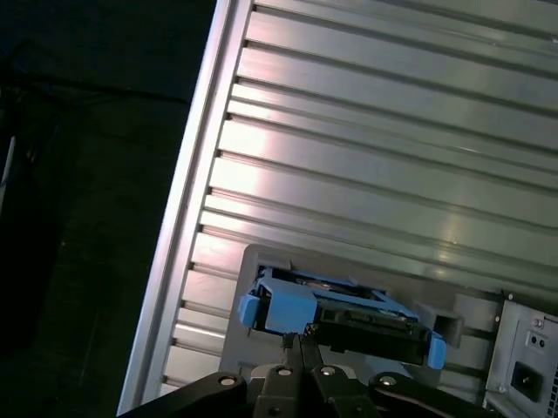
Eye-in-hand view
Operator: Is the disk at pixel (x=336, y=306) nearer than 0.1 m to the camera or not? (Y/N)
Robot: N
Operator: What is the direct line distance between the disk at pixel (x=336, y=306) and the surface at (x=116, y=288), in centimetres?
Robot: ~113 cm
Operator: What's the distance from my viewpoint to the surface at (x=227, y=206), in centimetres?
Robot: ~36 cm
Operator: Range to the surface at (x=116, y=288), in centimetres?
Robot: ~115 cm
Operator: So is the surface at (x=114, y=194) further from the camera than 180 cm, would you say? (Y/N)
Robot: N
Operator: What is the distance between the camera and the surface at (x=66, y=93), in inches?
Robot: ~45 in
